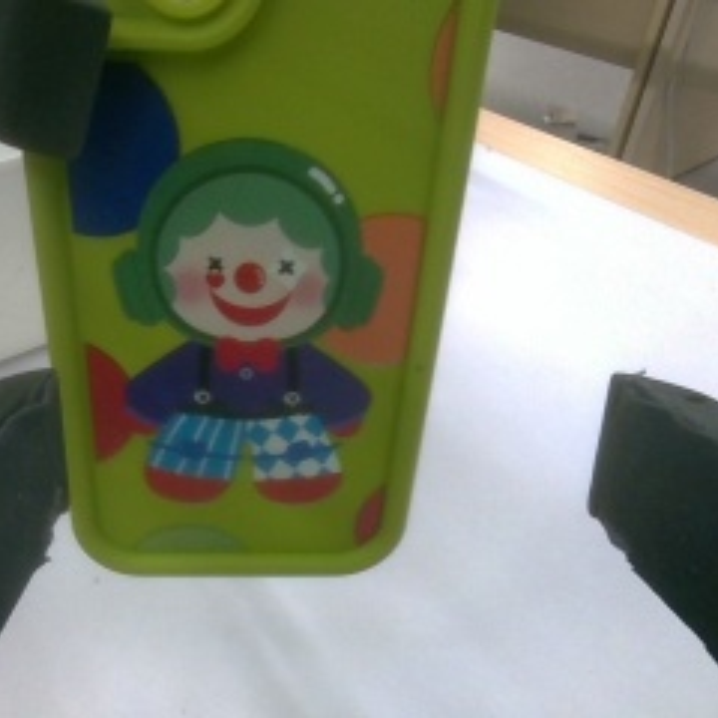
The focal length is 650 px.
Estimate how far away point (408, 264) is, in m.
0.113
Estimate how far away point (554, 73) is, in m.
2.458
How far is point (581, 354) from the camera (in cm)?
29.1
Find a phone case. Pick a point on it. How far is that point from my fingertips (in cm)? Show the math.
Where the fingertips would meet: pixel (319, 397), depth ≈ 11.2 cm
Phone case: pixel (243, 219), depth ≈ 10.9 cm
Ahead = object depth - fingertip depth = 10.9 - 11.2 = -0.3 cm
Right of the fingertips ≈ -1.3 cm
Down from the fingertips ≈ -3.0 cm
Total distance = √(ahead² + right² + down²) = √((-0.3)² + (-1.3)² + (-3.0)²) = 3.3 cm
